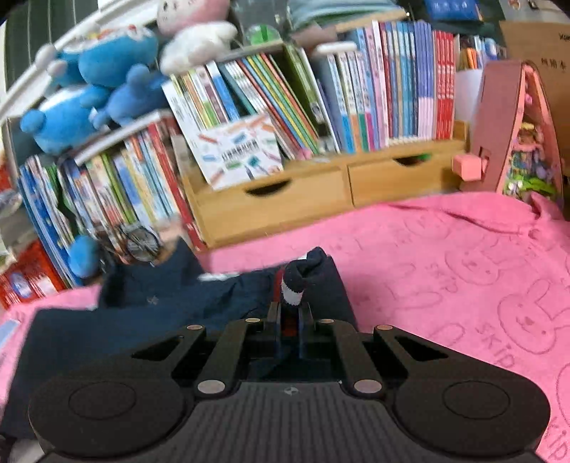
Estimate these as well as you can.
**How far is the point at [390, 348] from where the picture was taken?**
7.1 centimeters

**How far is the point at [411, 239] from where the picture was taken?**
30.6 centimeters

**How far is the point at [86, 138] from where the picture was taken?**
34.2 centimeters

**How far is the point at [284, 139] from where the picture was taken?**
41.5 centimeters

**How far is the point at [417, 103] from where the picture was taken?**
37.0 centimeters

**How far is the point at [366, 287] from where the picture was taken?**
26.1 centimeters

